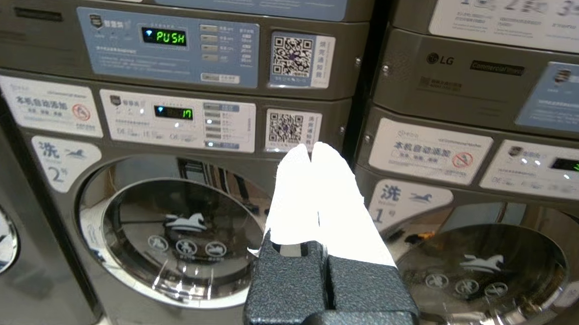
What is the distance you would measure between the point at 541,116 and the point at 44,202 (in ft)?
3.551

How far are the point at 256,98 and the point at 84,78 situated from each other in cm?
29.9

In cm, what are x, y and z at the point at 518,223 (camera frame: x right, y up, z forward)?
(48.1, -12.8, 68.5)

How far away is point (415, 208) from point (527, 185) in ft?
0.670

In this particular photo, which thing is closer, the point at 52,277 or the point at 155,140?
the point at 155,140

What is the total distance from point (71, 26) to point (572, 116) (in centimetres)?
80.8

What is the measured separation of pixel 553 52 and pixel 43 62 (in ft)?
2.627

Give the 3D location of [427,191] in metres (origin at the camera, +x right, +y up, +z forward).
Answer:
(0.268, -0.056, 0.637)

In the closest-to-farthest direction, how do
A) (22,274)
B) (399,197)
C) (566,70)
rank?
(566,70), (399,197), (22,274)

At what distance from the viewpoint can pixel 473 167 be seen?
0.594 meters

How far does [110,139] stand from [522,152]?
75.8 cm

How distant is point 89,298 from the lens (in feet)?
3.402

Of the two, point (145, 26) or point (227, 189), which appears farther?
point (227, 189)

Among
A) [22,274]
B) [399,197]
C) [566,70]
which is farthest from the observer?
[22,274]

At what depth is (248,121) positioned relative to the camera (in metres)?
0.590

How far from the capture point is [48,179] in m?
0.702

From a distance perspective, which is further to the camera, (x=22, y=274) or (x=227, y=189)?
(x=22, y=274)

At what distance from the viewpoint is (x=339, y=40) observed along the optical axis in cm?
50.9

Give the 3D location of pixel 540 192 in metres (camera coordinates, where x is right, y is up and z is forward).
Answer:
(0.477, -0.057, 0.621)

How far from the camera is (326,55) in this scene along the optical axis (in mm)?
522

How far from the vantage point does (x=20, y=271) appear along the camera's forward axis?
914 mm

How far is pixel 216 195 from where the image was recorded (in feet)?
2.345

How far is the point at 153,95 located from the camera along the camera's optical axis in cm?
56.1
